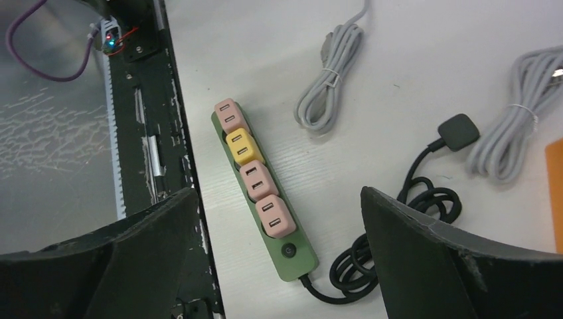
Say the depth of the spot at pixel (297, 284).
13.5 inches
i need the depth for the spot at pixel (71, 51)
21.8 inches
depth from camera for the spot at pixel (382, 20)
16.8 inches
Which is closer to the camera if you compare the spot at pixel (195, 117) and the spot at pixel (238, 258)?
The spot at pixel (238, 258)
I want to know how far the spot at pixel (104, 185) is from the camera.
17.4 inches
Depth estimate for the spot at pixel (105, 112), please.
19.2 inches
